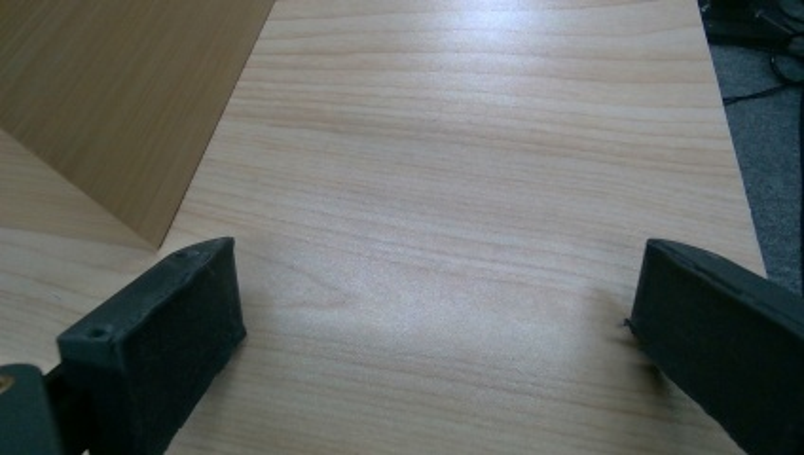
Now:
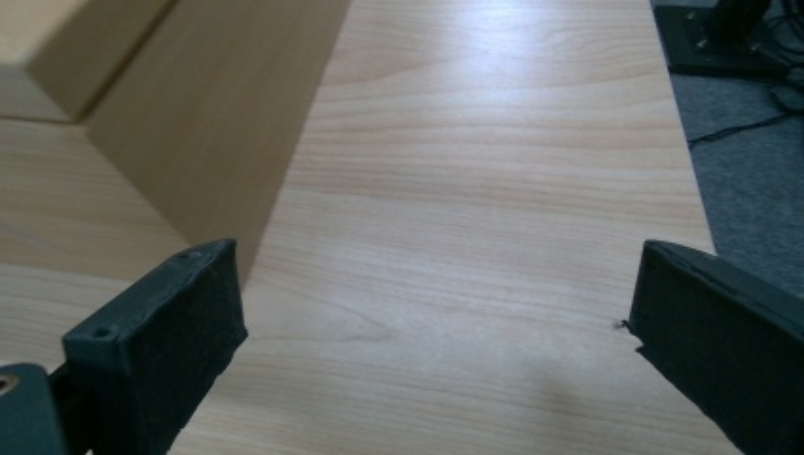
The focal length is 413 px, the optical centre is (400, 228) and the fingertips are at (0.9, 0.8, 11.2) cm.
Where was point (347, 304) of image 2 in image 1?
[294, 261]
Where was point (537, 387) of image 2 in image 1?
[527, 368]
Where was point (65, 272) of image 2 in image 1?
out of view
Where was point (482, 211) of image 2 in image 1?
[467, 152]
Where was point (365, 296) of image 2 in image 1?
[316, 252]
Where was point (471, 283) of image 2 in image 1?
[449, 238]
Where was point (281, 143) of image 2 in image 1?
[224, 68]
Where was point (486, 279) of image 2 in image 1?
[468, 234]
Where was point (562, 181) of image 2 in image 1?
[566, 119]
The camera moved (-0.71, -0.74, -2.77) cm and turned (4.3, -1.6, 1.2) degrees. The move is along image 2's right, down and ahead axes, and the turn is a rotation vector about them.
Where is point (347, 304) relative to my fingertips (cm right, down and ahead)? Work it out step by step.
Match in image 1: (294, 261)
Lens distortion: small
Corrected for the turn = (294, 261) rotated by (-4.3, 1.6, -1.2) degrees = (306, 294)
Shift in x = 306 − 347 = -41 px
Pixels from centre = 306 − 400 = -94 px
Depth = (focal length × move right − pixels from centre × move ahead) ÷ shift = (413 × (-0.71) − (-94) × (-2.77)) ÷ (-41) = (-293.23 − 260.38) ÷ (-41) = -553.61 ÷ (-41) = 13.5 cm
Right of the camera = (x − centre x) × depth ÷ focal length = (347 − 400) × 13.5 ÷ 413 = -1.7 cm
Down from the camera = (y − centre y) × depth ÷ focal length = (304 − 228) × 13.5 ÷ 413 = 2.5 cm
From the fingertips = (right, down, depth) − fingertips = (-1.7, 2.5, 13.5) − (0.9, 0.8, 11.2) = (-2.6, 1.7, 2.3) cm
Would closing now pinch that exact spot? no
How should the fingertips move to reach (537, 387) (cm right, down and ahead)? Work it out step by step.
Match in image 1: (527, 368)
Lens distortion: small
Corrected for the turn = (527, 368) rotated by (-4.3, 1.6, -1.2) degrees = (547, 402)
Shift in y = 402 − 387 = 15 px
Pixels from centre = 402 − 228 = 174 px
Depth = (focal length × move down − pixels from centre × move ahead) ÷ shift = (413 × (-0.74) − 174 × (-2.77)) ÷ 15 = (-305.62 − (-481.98)) ÷ 15 = 176.36 ÷ 15 = 11.8 cm
Right of the camera = (x − centre x) × depth ÷ focal length = (537 − 400) × 11.8 ÷ 413 = 3.9 cm
Down from the camera = (y − centre y) × depth ÷ focal length = (387 − 228) × 11.8 ÷ 413 = 4.5 cm
From the fingertips = (right, down, depth) − fingertips = (3.9, 4.5, 11.8) − (0.9, 0.8, 11.2) = (3.0, 3.7, 0.6) cm
Would closing now pinch that exact spot? no
